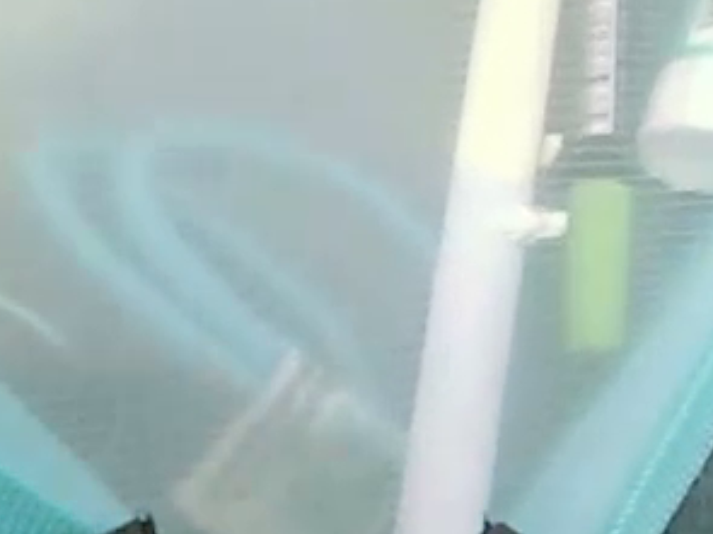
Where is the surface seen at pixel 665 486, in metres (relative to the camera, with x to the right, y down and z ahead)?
(0.049, 0.035, 0.178)

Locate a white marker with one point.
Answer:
(487, 288)

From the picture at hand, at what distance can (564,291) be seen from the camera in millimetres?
189

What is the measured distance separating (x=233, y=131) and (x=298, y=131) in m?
0.011

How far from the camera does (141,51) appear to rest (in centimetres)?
18.0

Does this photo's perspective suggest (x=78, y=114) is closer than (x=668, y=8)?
Yes

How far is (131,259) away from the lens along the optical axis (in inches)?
6.83

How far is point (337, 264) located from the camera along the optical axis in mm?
187

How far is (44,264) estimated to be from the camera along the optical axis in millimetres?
169

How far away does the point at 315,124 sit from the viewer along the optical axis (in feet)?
0.624

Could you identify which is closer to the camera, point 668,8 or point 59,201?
point 59,201

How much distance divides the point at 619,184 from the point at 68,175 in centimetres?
9.3

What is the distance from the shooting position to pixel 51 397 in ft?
0.536

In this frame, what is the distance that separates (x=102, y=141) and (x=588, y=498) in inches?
3.85

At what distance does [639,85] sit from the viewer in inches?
7.79

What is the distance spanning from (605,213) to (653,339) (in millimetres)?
23

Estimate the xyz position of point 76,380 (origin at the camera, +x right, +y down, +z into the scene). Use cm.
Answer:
(-4.4, 1.8, 16.6)
